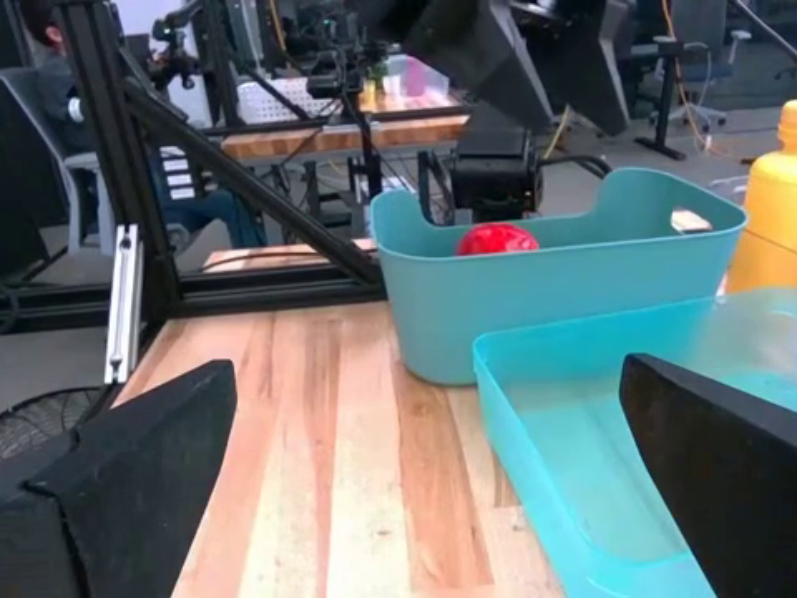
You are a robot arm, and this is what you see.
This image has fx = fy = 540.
From the wrist camera's view, on which side of the gripper, right or left, could another object sit while sharing the red food at (490, 238)'s side?
Options: left | right
-> right
Measuring the red food at (490, 238)'s sideways offset from the gripper along the camera's left-to-right axis, is it positive or negative?
Options: positive | negative
-> positive
